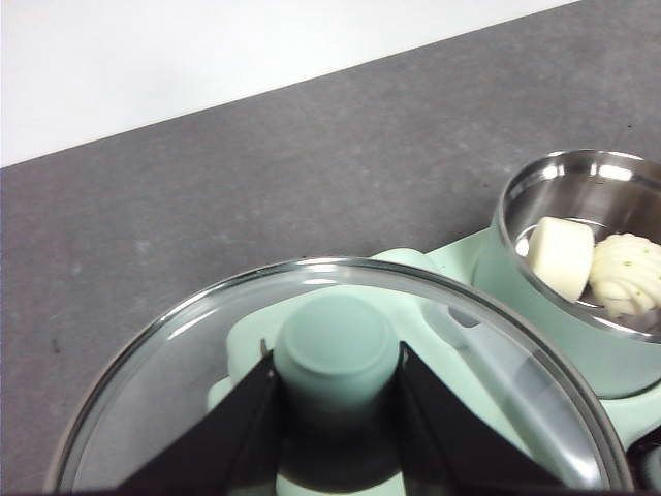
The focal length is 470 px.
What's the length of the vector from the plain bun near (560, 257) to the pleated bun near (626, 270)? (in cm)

4.1

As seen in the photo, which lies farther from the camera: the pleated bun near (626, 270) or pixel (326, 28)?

pixel (326, 28)

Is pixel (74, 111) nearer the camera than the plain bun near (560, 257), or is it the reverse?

plain bun near (560, 257)

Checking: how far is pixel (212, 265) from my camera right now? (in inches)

18.3

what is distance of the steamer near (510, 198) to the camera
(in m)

0.328

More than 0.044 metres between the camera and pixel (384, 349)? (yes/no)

Yes.

